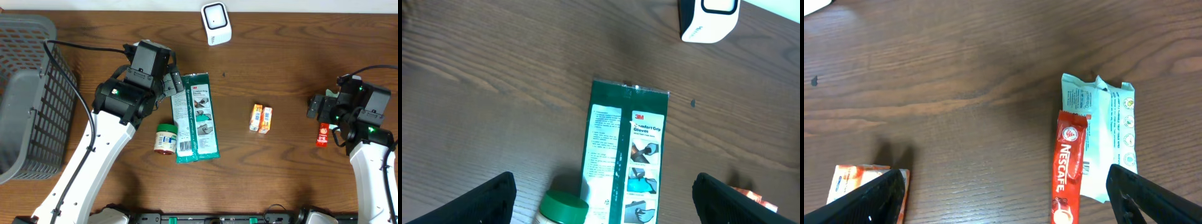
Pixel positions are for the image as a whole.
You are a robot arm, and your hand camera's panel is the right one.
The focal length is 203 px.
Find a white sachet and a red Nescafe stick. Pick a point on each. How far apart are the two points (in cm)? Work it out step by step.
White sachet: at (1109, 124), depth ≈ 20.7 cm
Red Nescafe stick: at (1068, 168), depth ≈ 19.9 cm
Gap in the image plane ≈ 6.2 cm
Depth gap = 20.7 - 19.9 = 0.8 cm
Distance = √(gap in the image plane² + depth gap²) = √(6.2² + 0.8²) = 6.3 cm
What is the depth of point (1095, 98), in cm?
21.7
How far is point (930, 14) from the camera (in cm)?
30.0
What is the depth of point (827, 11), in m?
0.324
